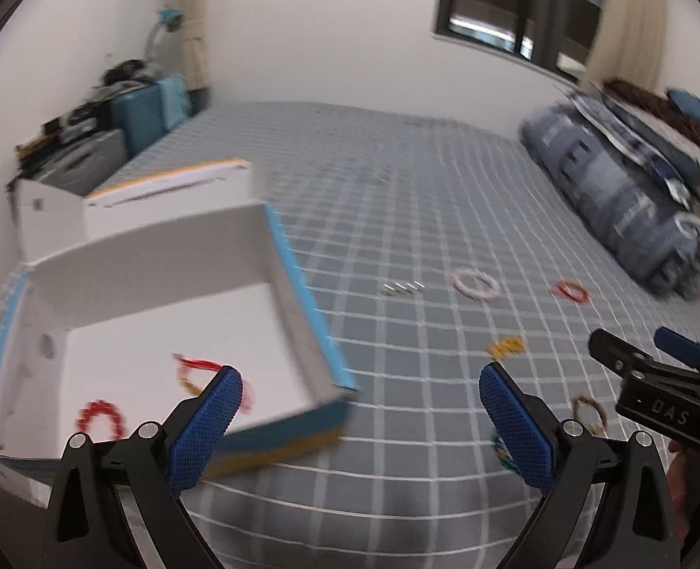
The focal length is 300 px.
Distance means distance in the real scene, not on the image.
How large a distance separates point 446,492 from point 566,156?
101.8cm

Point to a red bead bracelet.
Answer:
(100,417)

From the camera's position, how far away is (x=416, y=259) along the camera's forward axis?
45.1 centimetres

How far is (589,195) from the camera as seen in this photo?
62.4 centimetres

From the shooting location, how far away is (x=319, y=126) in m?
0.934

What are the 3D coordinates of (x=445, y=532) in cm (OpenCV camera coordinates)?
(7.8, 20.8, 17.2)

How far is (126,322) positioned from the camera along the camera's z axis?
29.9cm

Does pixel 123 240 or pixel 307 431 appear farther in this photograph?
pixel 123 240

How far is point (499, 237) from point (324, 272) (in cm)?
37.6

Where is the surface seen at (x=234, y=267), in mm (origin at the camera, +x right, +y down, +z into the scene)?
(-141, -21, 340)

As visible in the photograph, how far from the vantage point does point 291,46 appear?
90.7 centimetres

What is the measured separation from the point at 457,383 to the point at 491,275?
0.223m

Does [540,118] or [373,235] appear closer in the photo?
[373,235]

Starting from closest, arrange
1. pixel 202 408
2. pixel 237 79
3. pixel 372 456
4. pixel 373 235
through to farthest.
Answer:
pixel 202 408 → pixel 372 456 → pixel 373 235 → pixel 237 79

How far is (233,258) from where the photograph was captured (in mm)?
331

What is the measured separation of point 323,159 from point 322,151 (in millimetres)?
70

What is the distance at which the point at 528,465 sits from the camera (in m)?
0.062

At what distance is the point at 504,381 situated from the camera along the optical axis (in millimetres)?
90

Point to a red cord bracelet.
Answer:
[197,364]
